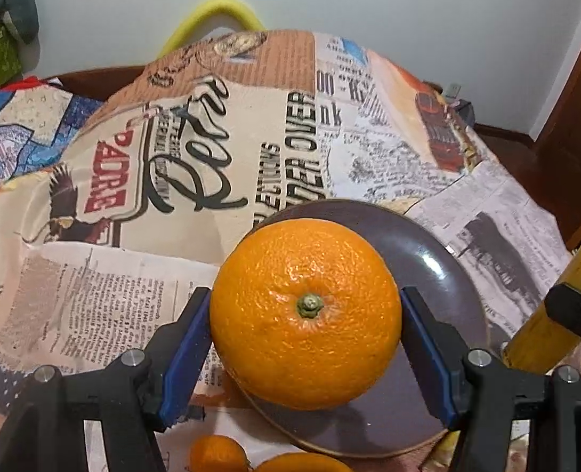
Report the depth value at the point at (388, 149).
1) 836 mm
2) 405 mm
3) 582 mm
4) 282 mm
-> 2) 405 mm
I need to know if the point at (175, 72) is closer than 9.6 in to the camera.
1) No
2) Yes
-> 1) No
